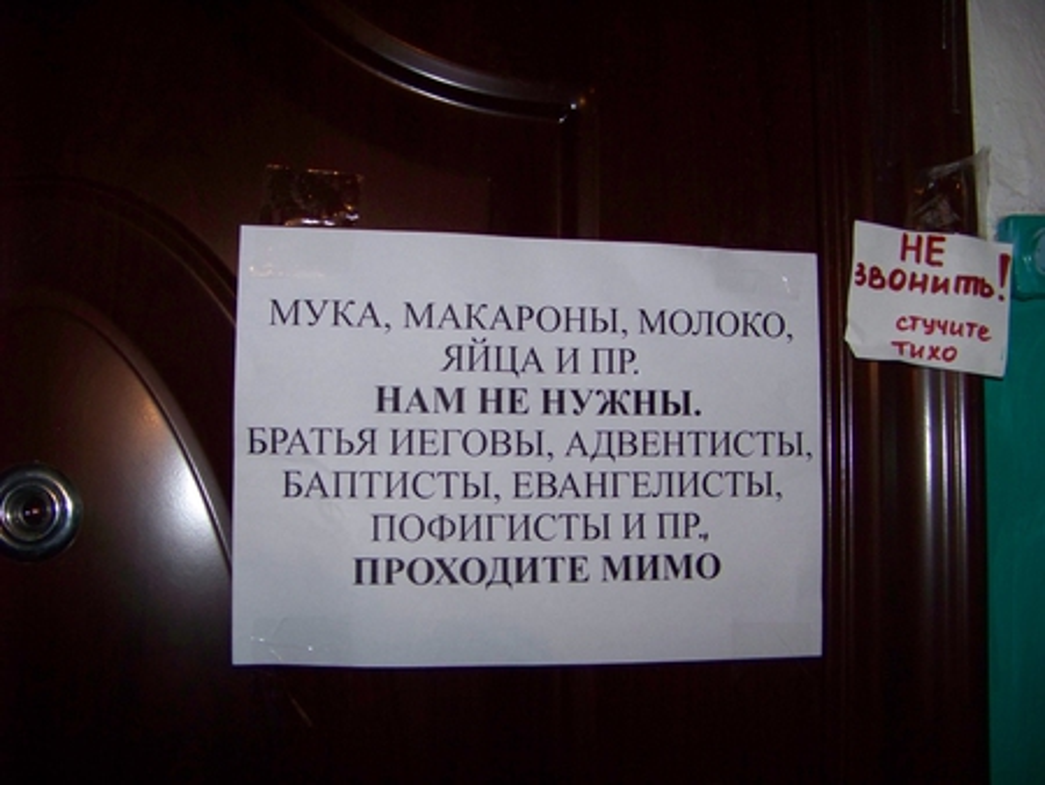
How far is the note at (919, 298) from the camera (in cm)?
57.8
